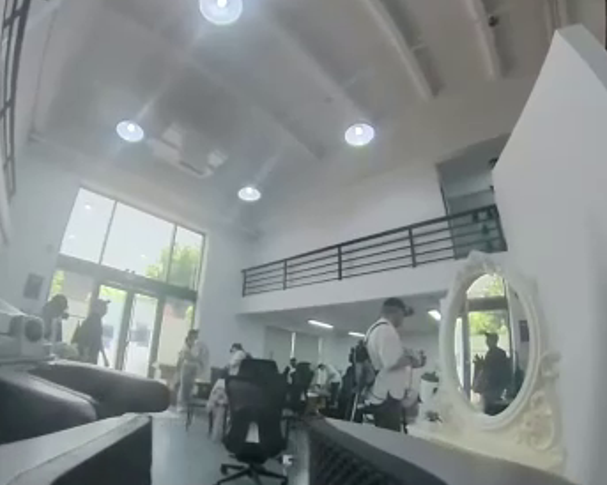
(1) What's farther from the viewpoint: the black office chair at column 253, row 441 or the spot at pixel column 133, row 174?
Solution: the spot at pixel column 133, row 174
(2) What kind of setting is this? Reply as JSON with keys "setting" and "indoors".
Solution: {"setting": "open room with a high ceiling and an upper balcony", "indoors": true}
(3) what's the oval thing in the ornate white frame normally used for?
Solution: looking at your reflection
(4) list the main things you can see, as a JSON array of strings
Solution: ["people", "office chair", "mirror", "ceiling lights", "balcony railing", "large windows", "glass doors"]
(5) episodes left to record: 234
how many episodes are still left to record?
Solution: 234 episodes
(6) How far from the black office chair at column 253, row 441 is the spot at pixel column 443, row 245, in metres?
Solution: 4.27m
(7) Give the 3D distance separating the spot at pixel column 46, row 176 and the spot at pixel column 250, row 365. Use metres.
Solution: 5.68m
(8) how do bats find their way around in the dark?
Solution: Most bats use echolocation, making calls and listening for the echoes.
